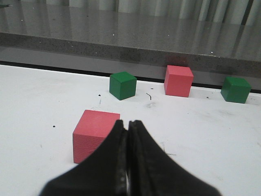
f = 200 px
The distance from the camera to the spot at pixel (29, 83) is 52 cm.
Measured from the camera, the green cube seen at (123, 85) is 46 cm away.
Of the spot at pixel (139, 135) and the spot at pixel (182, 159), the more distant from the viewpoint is the spot at pixel (182, 159).
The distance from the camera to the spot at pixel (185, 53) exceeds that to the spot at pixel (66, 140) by 19 cm.
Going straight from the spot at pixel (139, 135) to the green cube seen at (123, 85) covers 37 cm.
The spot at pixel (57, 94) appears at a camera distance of 48 cm.
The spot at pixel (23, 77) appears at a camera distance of 54 cm.
